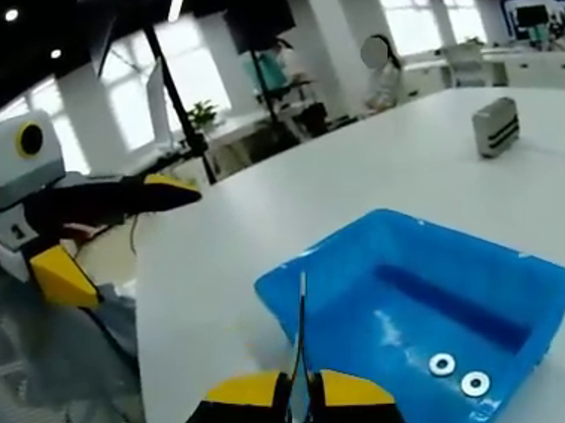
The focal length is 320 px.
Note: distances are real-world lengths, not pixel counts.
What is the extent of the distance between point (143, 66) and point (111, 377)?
4310 millimetres

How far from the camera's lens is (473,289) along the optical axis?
0.17 meters

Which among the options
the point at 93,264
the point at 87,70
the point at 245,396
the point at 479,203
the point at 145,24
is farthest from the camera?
the point at 87,70

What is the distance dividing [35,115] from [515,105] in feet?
1.91

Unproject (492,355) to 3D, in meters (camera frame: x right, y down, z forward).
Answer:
(0.120, 0.083, 0.138)

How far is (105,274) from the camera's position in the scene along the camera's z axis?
2.49m

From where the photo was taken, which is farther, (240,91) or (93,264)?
(240,91)

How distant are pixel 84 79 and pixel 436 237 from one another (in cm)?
453.5

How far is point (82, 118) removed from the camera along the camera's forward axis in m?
3.44

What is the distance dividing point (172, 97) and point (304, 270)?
0.81 metres

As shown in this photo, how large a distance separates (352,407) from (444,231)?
0.479ft

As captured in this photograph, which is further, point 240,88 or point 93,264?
point 240,88

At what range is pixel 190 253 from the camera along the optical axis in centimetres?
42.7

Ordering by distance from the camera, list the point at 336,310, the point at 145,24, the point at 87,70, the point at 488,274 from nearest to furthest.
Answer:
1. the point at 488,274
2. the point at 336,310
3. the point at 145,24
4. the point at 87,70

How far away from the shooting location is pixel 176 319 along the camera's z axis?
291 millimetres

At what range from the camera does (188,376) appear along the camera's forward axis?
21.5 centimetres

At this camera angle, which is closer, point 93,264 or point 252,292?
point 252,292

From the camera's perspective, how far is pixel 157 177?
0.24 meters

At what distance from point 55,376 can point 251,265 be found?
0.23 meters

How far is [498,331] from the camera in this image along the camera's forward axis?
0.15m

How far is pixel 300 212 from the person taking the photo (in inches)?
16.77

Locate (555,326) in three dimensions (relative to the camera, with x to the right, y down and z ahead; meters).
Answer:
(0.117, 0.050, 0.091)

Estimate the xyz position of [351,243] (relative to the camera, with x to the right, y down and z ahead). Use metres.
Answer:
(0.052, 0.024, 0.235)
